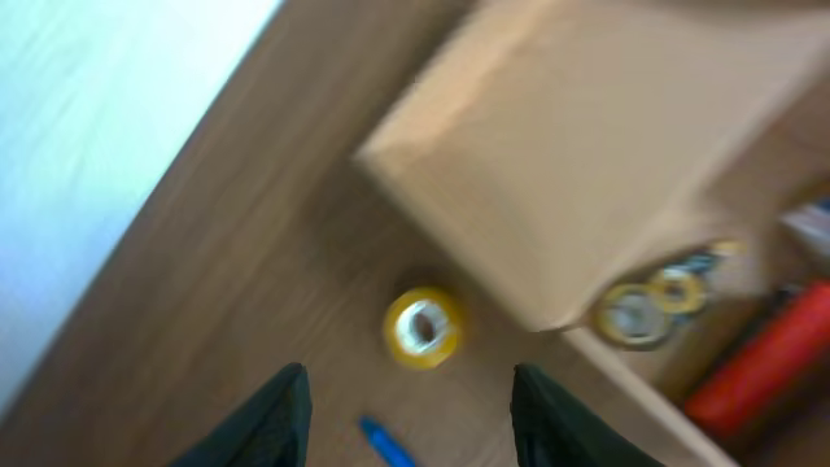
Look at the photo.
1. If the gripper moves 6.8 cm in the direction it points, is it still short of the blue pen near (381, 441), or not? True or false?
True.
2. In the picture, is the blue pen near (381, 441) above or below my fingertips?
The blue pen near (381, 441) appears below the fingertips in the picture.
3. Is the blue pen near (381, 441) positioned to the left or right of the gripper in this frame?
Left, that's it.
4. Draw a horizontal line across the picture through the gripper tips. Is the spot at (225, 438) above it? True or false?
False.
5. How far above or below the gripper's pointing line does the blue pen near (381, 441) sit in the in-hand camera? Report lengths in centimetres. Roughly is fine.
22 cm down.
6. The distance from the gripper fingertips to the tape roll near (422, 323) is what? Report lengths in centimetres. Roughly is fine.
Around 22 cm, I'd say.
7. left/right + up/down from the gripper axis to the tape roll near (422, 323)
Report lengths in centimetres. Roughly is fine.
It's 1 cm right and 13 cm down.
